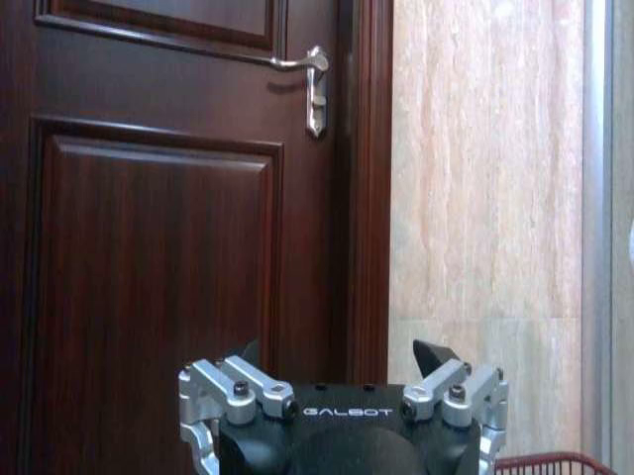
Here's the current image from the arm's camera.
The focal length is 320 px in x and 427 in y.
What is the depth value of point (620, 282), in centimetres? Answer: 69.6 cm
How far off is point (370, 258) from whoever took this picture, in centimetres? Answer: 60.2 cm
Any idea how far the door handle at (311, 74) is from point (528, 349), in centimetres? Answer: 63.3 cm
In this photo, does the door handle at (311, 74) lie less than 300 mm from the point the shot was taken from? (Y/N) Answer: N
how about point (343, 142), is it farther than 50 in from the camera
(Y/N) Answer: N
